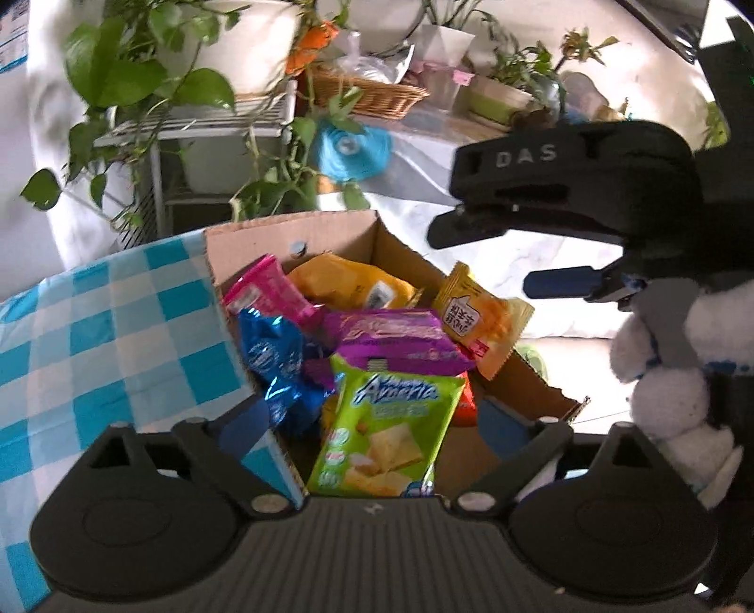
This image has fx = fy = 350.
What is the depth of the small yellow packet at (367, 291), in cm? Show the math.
Real size ~ 11.5 cm
Opposite edges: (294, 269), (413, 305)
Apparent size = sqrt((413 - 294)**2 + (305 - 269)**2) = 124 px
Depth = focal length * real size / apparent size = 350 * 11.5 / 124 = 32.5 cm
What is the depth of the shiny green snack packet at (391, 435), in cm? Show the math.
Real size ~ 5.6 cm
Opposite edges: (332, 425), (440, 445)
Apparent size = sqrt((440 - 332)**2 + (445 - 425)**2) = 110 px
Depth = focal length * real size / apparent size = 350 * 5.6 / 110 = 17.8 cm
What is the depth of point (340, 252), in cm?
37.5
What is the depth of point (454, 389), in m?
0.171
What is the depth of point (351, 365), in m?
0.187
